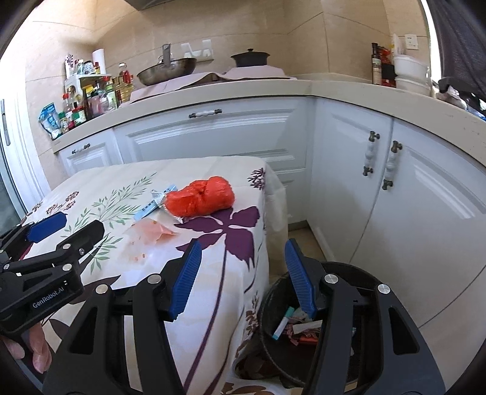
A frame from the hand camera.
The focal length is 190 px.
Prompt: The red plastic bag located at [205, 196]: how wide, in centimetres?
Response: roughly 4.7 cm

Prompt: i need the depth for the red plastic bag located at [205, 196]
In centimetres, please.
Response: About 23.5 cm.

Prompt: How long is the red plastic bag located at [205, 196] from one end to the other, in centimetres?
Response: I'd put the red plastic bag located at [205, 196] at 8.6 cm.

